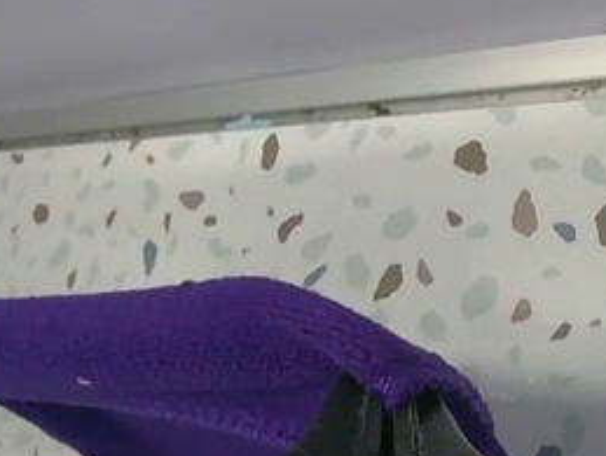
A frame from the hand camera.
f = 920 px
[request] I'd like the distance from the camera to the point at column 595, row 286. (in cm) Use a full sentence.
[reply] The point at column 595, row 286 lies at roughly 36 centimetres from the camera.
[request] The point at column 216, row 33 or the point at column 415, row 244: which one is nearer the camera? Use a full sentence.
[reply] In the comparison between the point at column 216, row 33 and the point at column 415, row 244, the closer to the camera is the point at column 415, row 244.
[request] How far into the scene is the point at column 455, row 230, counting from the camera? (in cm) Use a full sentence.
[reply] The camera's distance to the point at column 455, row 230 comes out to 41 centimetres.
[request] Is it the case that the point at column 45, row 12 is closer to the camera than the point at column 92, row 139?
[reply] yep
[request] What's the camera depth reading for the point at column 174, row 351? (in cm) Use a full sentence.
[reply] From the viewpoint of this photo, the point at column 174, row 351 is 18 centimetres away.
